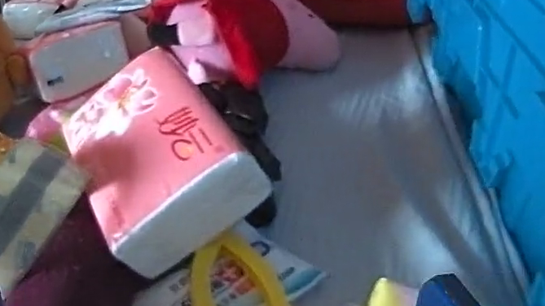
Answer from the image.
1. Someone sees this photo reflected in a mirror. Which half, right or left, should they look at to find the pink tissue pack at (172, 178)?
right
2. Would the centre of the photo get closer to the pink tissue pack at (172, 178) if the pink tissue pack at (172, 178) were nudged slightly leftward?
no
